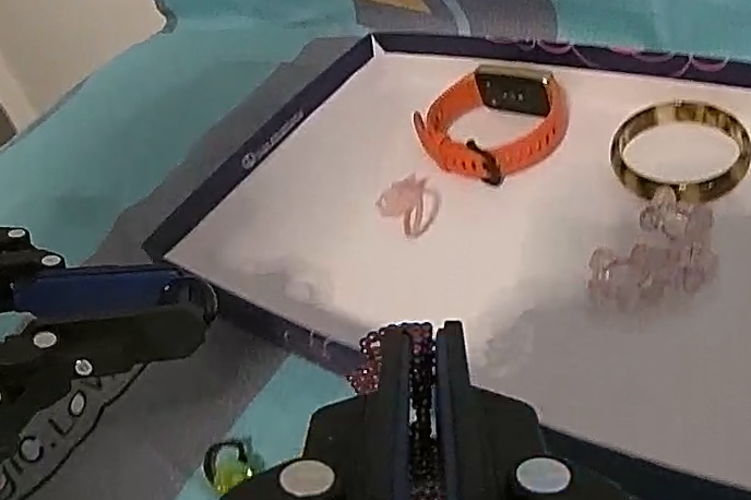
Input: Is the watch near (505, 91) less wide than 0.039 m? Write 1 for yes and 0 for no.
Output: 0
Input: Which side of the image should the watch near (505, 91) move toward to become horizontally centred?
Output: Left
